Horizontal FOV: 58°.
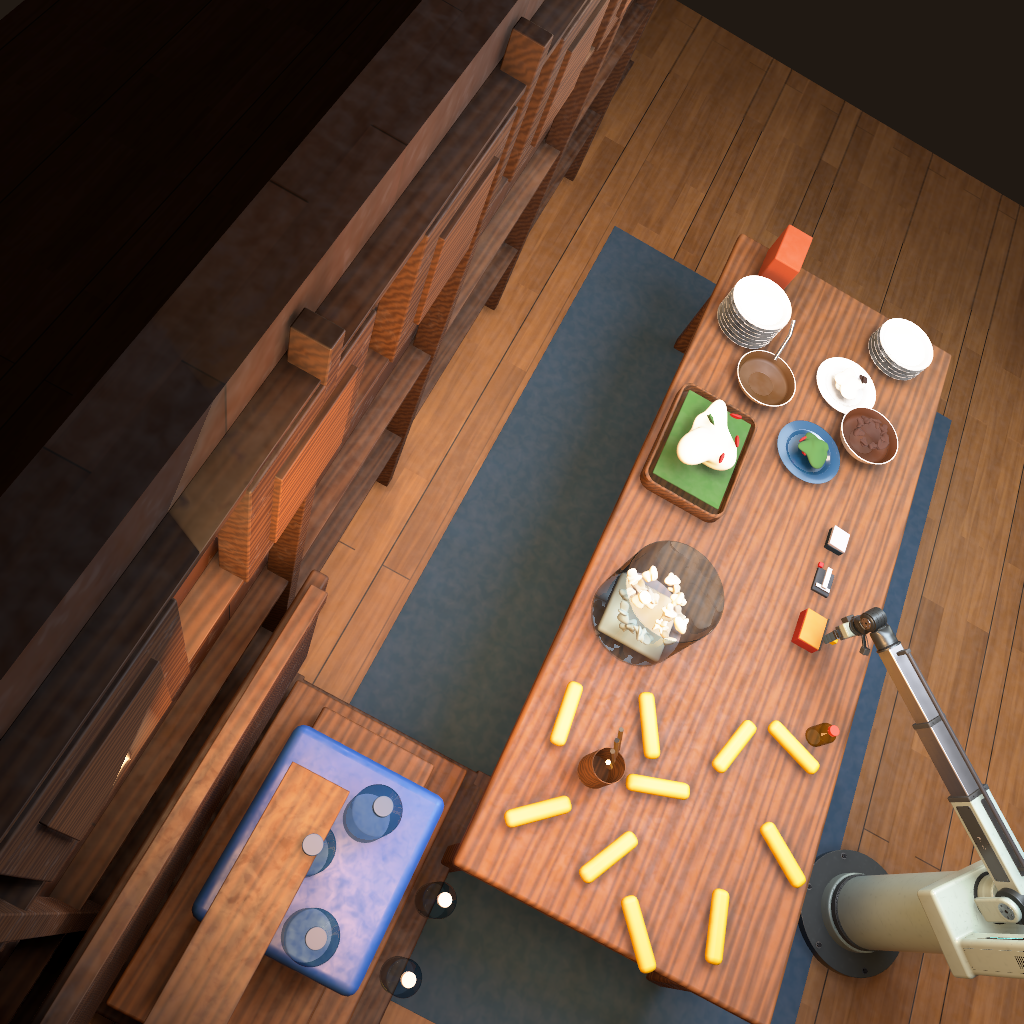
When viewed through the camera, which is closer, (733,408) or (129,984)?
(129,984)

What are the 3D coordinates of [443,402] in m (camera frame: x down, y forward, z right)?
(-0.498, 4.231, -0.312)

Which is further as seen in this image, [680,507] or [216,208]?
[216,208]

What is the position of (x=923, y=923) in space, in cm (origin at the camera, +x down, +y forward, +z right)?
(142.0, 320.7, 142.0)

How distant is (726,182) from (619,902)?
4.006 m

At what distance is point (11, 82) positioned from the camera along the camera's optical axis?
4.269m

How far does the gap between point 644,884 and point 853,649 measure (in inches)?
46.95

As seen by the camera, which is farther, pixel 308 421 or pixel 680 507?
pixel 680 507

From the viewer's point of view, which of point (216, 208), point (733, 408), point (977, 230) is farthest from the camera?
point (977, 230)

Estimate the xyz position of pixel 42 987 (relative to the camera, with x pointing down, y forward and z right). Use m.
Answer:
(1.341, 2.622, -1.324)

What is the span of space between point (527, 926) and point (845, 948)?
4.281ft

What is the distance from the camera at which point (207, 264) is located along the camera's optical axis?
148.5cm

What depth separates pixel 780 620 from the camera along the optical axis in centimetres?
338.8

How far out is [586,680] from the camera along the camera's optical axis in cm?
309.9

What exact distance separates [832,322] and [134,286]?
3034 millimetres

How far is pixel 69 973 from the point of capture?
6.272ft

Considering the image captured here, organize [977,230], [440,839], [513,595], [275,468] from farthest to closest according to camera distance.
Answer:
[977,230] > [513,595] > [440,839] > [275,468]

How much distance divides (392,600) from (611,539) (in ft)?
3.308

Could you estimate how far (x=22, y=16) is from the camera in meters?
4.424

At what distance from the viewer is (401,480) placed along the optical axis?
13.210 feet

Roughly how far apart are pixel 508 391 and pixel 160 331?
9.802ft

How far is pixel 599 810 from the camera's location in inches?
115.89

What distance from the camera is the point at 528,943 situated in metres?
3.440
